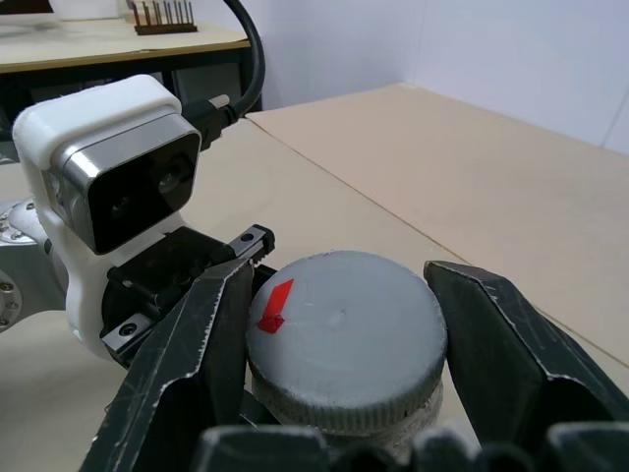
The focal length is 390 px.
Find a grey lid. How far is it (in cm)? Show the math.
Pixel: (346, 356)
Edges: (248, 342), (445, 342)
Apparent size = 445 − 248 = 197 px
Actual size ≈ 4.4 cm
Depth = focal length × actual size ÷ apparent size = 390 × 4.4 ÷ 197 = 8.7 cm
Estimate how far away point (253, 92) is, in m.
0.170
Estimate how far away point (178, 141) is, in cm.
11.8
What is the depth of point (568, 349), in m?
0.061
